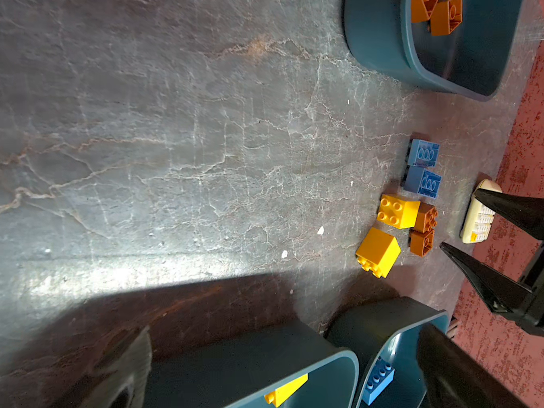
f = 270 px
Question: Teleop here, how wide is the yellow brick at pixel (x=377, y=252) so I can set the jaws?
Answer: about 4.4cm

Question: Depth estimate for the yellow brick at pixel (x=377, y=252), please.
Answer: about 31.5cm

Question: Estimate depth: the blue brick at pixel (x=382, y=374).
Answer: about 39.6cm

